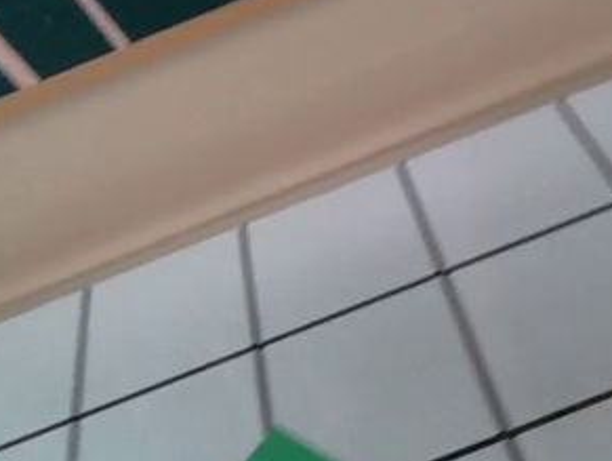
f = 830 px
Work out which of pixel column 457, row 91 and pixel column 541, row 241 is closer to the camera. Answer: pixel column 541, row 241
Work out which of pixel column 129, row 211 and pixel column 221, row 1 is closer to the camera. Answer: pixel column 221, row 1
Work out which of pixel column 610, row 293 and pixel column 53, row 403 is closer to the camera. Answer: pixel column 610, row 293
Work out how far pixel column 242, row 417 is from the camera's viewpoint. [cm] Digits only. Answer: 39.6
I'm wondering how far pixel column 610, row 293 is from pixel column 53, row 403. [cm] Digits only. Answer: 28.9
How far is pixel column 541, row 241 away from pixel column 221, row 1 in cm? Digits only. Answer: 21.3
